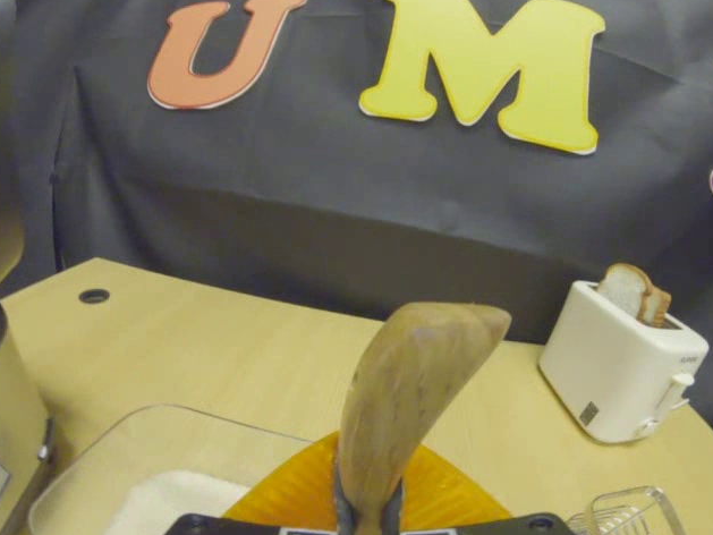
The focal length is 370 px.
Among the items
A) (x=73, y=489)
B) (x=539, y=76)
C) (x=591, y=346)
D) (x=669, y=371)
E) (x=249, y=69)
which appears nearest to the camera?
(x=73, y=489)

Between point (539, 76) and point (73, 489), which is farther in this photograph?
point (539, 76)

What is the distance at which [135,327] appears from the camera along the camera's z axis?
1.538 feet

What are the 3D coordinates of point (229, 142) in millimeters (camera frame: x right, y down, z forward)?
(-221, -256, 603)

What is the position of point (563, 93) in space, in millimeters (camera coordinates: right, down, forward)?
(300, -297, 433)

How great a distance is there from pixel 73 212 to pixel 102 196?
0.404 ft

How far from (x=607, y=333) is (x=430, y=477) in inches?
14.72

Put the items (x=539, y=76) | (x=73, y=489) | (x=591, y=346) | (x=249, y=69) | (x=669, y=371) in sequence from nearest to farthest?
(x=73, y=489) → (x=669, y=371) → (x=591, y=346) → (x=539, y=76) → (x=249, y=69)

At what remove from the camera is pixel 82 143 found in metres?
0.682

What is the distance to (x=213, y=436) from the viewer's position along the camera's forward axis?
27.2 centimetres

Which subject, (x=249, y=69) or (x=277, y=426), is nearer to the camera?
(x=277, y=426)

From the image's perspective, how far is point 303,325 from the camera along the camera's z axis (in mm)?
564

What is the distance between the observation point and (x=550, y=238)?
50.5 centimetres

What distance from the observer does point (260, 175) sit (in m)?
0.602

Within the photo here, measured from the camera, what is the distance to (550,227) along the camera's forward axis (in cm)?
49.9

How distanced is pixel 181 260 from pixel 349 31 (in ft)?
1.907

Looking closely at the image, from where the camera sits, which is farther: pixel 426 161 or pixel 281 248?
pixel 281 248

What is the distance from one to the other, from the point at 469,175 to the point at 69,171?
910mm

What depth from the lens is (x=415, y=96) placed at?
1.661 ft

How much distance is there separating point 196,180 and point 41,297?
386mm

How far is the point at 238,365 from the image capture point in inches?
16.77

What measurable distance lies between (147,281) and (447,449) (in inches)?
24.32

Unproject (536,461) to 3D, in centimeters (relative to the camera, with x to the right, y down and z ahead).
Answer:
(19.1, 22.5, 30.8)
